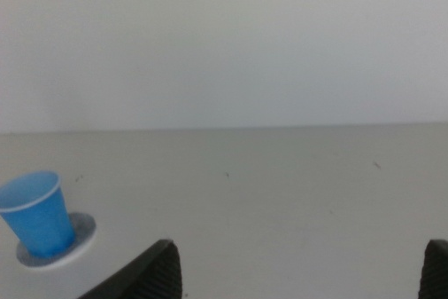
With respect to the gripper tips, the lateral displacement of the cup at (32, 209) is 256 mm left.
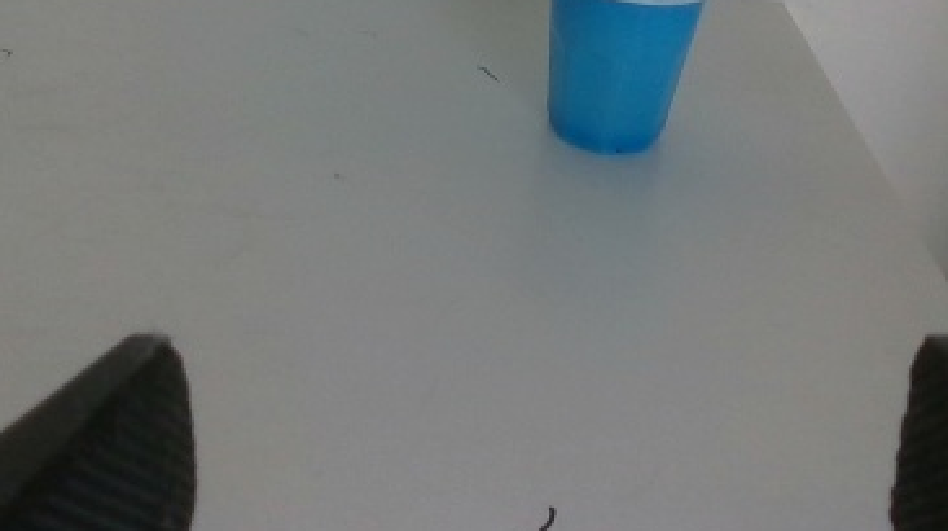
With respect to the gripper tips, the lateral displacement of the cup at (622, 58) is 44 mm right.
